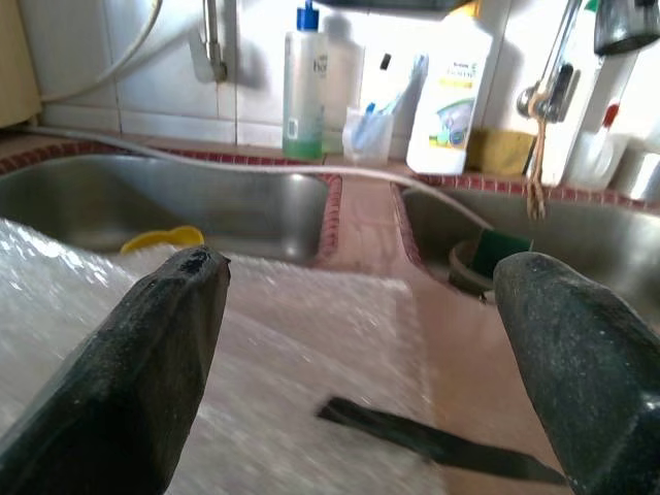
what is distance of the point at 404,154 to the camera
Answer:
Approximately 24.8 inches.
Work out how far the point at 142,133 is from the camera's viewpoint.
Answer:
Approximately 26.2 inches.
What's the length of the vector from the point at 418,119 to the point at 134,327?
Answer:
Approximately 22.3 inches.
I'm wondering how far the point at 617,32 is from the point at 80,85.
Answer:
Approximately 27.6 inches.
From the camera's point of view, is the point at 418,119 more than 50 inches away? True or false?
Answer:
False.
